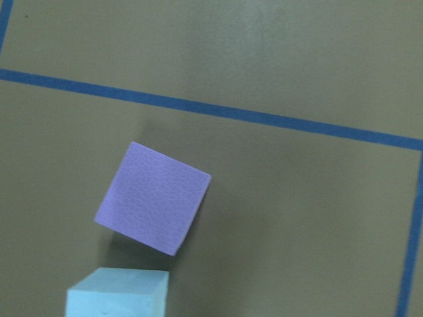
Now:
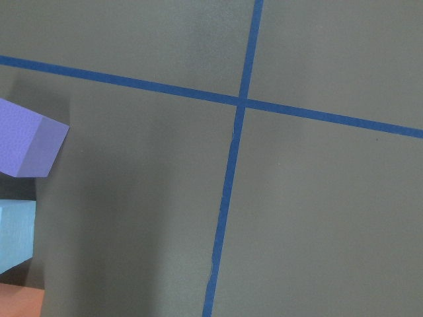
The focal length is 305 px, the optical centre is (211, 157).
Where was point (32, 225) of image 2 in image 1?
[164, 302]
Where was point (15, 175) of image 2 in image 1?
[172, 252]
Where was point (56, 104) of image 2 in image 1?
[195, 149]
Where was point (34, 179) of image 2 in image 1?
hidden
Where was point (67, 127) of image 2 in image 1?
[211, 179]
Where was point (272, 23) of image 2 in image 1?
out of view
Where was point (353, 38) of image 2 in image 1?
out of view
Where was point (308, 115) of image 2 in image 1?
out of view
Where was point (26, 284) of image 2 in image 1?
out of view
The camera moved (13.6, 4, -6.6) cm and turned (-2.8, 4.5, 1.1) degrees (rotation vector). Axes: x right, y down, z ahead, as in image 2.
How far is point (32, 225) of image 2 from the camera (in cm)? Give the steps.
Same point in image 1: (164, 302)
Lens distortion: small
Without the rotation = (164, 302) rotated by (2.8, -4.5, -1.1) degrees = (143, 287)
Shift in x = 143 - 32 = 111 px
Pixels from centre = 143 - 211 = -68 px
Depth = (focal length * move right - pixels from centre * move ahead) / shift = (305 * 13.6 - (-68) * (-6.6)) / 111 = (4148 - 448.8) / 111 = 3699.2 / 111 = 33.3 cm
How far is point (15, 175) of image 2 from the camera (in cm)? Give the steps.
Same point in image 1: (172, 252)
Lens distortion: small
Without the rotation = (172, 252) rotated by (2.8, -4.5, -1.1) degrees = (150, 238)
Shift in x = 150 - 15 = 135 px
Pixels from centre = 150 - 211 = -61 px
Depth = (focal length * move right - pixels from centre * move ahead) / shift = (305 * 13.6 - (-61) * (-6.6)) / 135 = (4148 - 402.6) / 135 = 3745.4 / 135 = 27.7 cm
